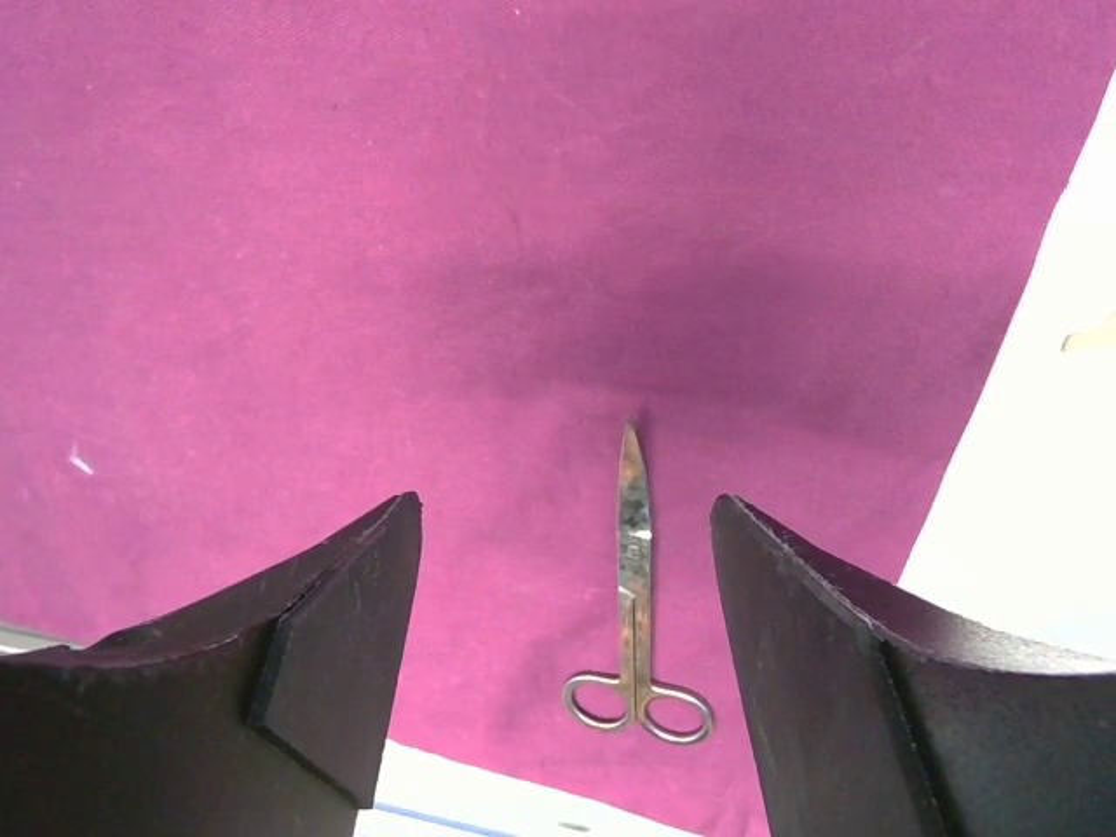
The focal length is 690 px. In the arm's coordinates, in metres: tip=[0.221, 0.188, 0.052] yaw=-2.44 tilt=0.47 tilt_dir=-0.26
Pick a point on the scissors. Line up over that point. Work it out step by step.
Scissors: at (633, 680)
Going straight down, the gripper lands at: (610, 423)
Error right in the picture ≈ 0.010 m
Error up in the picture ≈ -0.100 m
Picture right, in the arm's axes = (cos(yaw), sin(yaw)) = (cos(-2.44), sin(-2.44)) = (-0.764, -0.645)
Picture up, in the arm's axes = (-sin(yaw), cos(yaw)) = (0.645, -0.764)
Move = error right × picture right + error up × picture up = 0.010 × (-0.764, -0.645) + (-0.100) × (0.645, -0.764) = (-0.072, 0.070) m
Goal = tip + move = (0.221, 0.188) + (-0.072, 0.070) = (0.149, 0.258) m
Length of the move = √((-0.072)² + 0.070²) = 0.100 m
Already lined up (within 0.02 m)? 0.100 ≥ 0.02, so no
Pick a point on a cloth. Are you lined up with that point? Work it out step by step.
Cloth: at (342, 253)
Going straight down, the gripper lands at: (610, 423)
Error right in the picture ≈ -0.072 m
Error up in the picture ≈ 0.041 m
Picture right, in the arm's axes = (cos(yaw), sin(yaw)) = (cos(-2.44), sin(-2.44)) = (-0.764, -0.645)
Picture up, in the arm's axes = (-sin(yaw), cos(yaw)) = (0.645, -0.764)
Move = error right × picture right + error up × picture up = -0.072 × (-0.764, -0.645) + 0.041 × (0.645, -0.764) = (0.081, 0.015) m
Goal = tip + move = (0.221, 0.188) + (0.081, 0.015) = (0.302, 0.203) m
Length of the move = √(0.081² + 0.015²) = 0.082 m
Lined up (within 0.02 m)? 0.082 ≥ 0.02, so no
